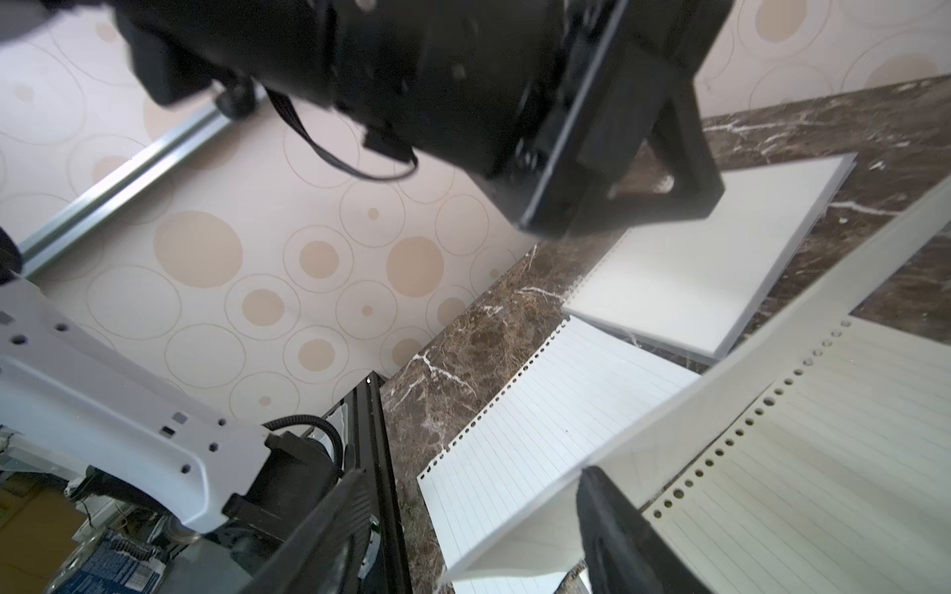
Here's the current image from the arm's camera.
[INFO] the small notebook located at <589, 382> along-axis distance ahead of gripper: 196 millimetres
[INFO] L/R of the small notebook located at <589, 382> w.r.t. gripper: right
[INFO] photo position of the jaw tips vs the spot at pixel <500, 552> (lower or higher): higher
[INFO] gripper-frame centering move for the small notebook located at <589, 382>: right by 113 millimetres and down by 131 millimetres
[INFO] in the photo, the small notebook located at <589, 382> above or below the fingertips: above
